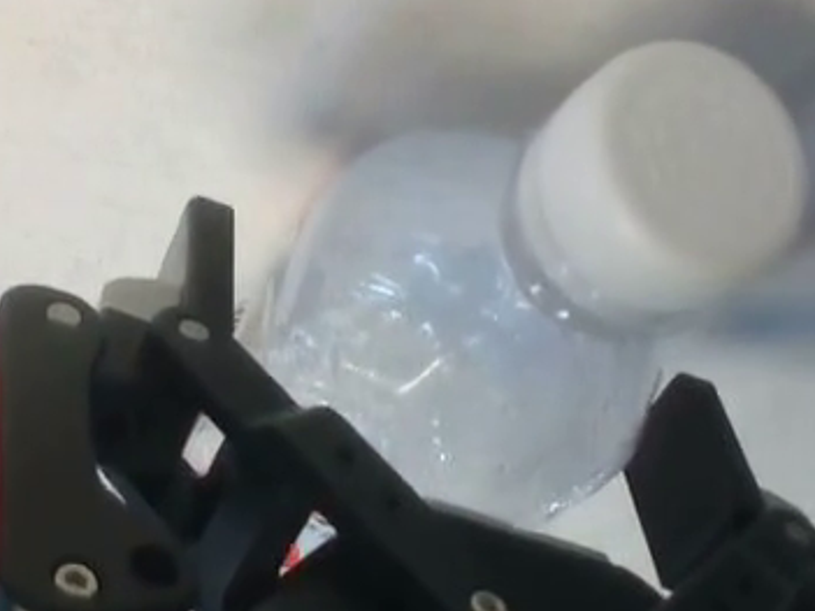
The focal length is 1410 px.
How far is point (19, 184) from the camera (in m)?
0.292
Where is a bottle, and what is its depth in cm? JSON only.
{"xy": [481, 291], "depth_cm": 19.7}
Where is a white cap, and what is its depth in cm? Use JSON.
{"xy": [667, 175], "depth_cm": 16.9}
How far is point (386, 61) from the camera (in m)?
0.222
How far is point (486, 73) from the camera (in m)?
0.218
